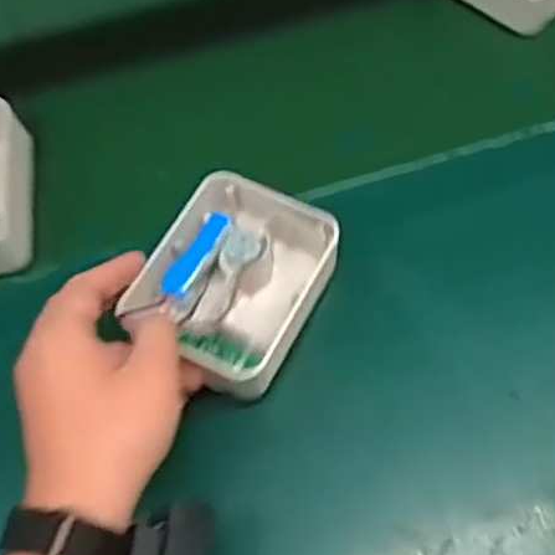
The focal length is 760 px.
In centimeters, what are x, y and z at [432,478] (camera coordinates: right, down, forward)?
(9.7, 12.6, 46.1)

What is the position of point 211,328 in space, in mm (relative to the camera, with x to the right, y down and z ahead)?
(-40, 33, 491)

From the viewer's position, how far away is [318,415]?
19.17 inches

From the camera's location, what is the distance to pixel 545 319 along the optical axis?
497mm

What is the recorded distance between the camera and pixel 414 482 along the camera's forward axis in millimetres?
462

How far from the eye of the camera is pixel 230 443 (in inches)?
18.89

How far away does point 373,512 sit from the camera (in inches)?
18.07

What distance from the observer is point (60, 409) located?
1.335 feet

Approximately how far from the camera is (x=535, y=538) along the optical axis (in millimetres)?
434

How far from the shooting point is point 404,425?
478mm

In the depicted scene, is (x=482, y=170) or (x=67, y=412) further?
(x=482, y=170)

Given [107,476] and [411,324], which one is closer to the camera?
[107,476]

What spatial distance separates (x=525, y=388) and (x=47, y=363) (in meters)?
0.287

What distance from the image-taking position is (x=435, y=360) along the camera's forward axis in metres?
0.488

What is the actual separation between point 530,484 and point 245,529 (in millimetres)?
179

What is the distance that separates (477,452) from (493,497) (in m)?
0.030

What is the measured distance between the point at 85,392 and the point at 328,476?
0.157 metres

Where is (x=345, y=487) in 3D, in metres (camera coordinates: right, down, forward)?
(0.043, 0.132, 0.468)

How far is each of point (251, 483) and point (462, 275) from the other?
0.643 feet

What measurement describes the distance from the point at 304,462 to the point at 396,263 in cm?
14.5

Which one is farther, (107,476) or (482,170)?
(482,170)
